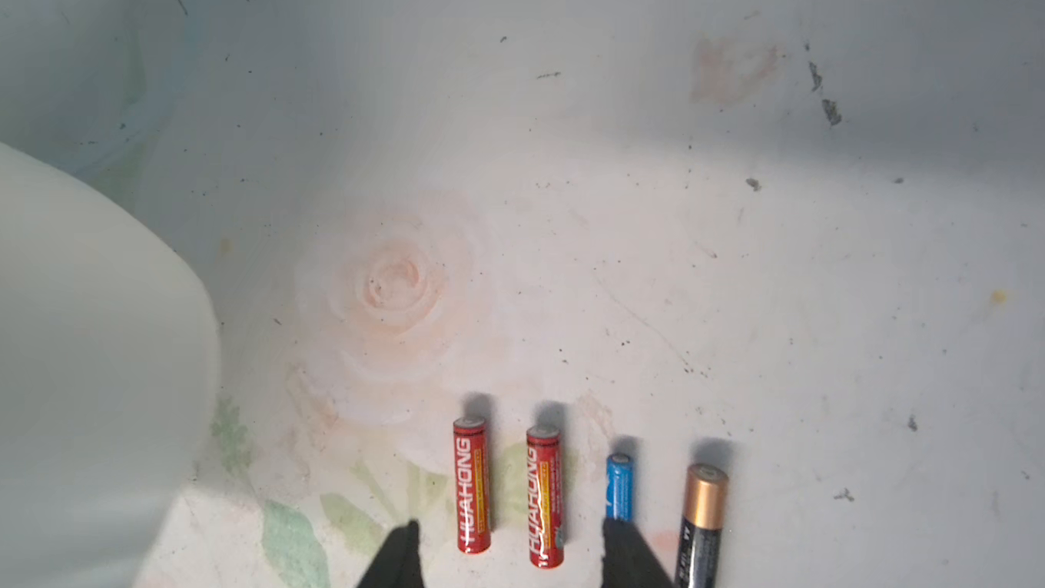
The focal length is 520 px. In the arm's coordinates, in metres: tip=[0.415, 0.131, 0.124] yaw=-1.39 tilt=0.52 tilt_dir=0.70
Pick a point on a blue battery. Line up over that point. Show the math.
Blue battery: pixel (617, 468)
Going straight down, the gripper lands at: (572, 376)
Error right in the picture: about 0.018 m
Error up in the picture: about -0.030 m
Picture right, in the arm's axes = (cos(yaw), sin(yaw)) = (cos(-1.39), sin(-1.39)) = (0.180, -0.984)
Picture up, in the arm's axes = (-sin(yaw), cos(yaw)) = (0.984, 0.180)
Move = error right * picture right + error up * picture up = 0.018 * (0.180, -0.984) + (-0.030) * (0.984, 0.180) = (-0.026, -0.023) m
Goal = tip + move = (0.415, 0.131) + (-0.026, -0.023) = (0.389, 0.108) m
Length of the move = sqrt((-0.026)^2 + (-0.023)^2) = 0.035 m
Lined up to begin with (within 0.02 m)? 0.035 >= 0.02, so no
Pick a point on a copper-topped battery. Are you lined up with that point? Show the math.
Copper-topped battery: pixel (704, 477)
Going straight down, the gripper lands at: (572, 376)
Error right in the picture: about 0.048 m
Error up in the picture: about -0.028 m
Picture right, in the arm's axes = (cos(yaw), sin(yaw)) = (cos(-1.39), sin(-1.39)) = (0.180, -0.984)
Picture up, in the arm's axes = (-sin(yaw), cos(yaw)) = (0.984, 0.180)
Move = error right * picture right + error up * picture up = 0.048 * (0.180, -0.984) + (-0.028) * (0.984, 0.180) = (-0.019, -0.052) m
Goal = tip + move = (0.415, 0.131) + (-0.019, -0.052) = (0.396, 0.079) m
Length of the move = sqrt((-0.019)^2 + (-0.052)^2) = 0.055 m
Lined up (within 0.02 m)? 0.055 >= 0.02, so no
